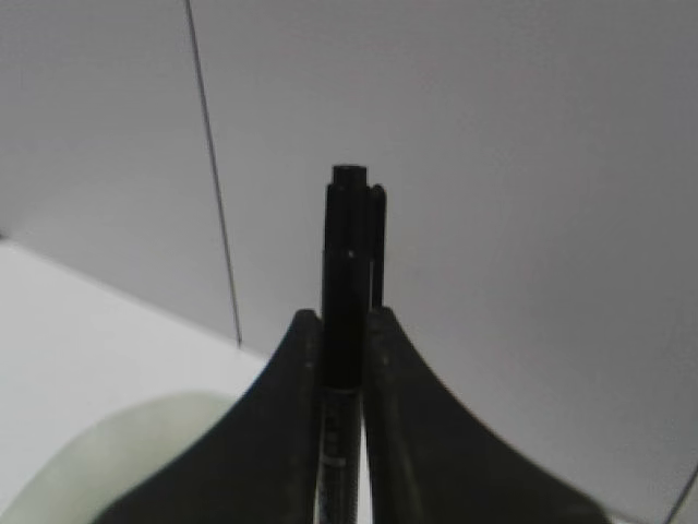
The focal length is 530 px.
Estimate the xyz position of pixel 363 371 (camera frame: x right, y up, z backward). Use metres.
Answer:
(0.003, -0.026, -0.108)

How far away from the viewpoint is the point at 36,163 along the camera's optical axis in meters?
0.504

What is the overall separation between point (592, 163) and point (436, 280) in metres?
0.130

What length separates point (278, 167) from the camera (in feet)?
1.222

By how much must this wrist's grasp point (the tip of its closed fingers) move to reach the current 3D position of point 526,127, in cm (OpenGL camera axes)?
(9.0, 8.4, -15.3)

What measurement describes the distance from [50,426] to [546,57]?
0.449 meters

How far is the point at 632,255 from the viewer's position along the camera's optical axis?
287mm

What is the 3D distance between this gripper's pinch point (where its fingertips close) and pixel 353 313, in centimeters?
1.6

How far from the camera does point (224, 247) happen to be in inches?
17.76

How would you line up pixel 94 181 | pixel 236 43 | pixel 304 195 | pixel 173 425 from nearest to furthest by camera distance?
1. pixel 236 43
2. pixel 304 195
3. pixel 173 425
4. pixel 94 181

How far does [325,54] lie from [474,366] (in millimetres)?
240

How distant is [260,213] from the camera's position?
16.08 inches

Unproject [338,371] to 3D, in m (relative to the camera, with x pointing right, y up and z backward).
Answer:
(-0.003, -0.027, -0.110)

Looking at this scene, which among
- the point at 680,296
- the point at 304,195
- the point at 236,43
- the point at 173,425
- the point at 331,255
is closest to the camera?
the point at 331,255

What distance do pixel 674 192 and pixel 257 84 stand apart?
240 millimetres

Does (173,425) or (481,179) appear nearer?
(481,179)

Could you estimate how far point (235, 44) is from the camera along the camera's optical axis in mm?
329

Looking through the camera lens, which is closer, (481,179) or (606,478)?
(481,179)

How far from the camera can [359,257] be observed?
4.30 inches

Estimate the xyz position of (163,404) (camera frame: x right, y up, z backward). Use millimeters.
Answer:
(-150, -129, -429)

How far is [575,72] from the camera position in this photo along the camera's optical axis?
249 mm

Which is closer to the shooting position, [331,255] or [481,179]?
[331,255]

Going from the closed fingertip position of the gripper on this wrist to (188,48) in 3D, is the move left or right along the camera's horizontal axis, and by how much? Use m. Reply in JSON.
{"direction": "left", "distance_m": 0.104}

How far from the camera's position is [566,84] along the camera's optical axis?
253mm

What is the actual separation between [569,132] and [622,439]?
22.6 centimetres

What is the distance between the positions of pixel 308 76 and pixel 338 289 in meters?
0.236

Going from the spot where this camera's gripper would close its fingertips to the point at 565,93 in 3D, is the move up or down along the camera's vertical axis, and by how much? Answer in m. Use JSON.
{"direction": "up", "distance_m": 0.096}
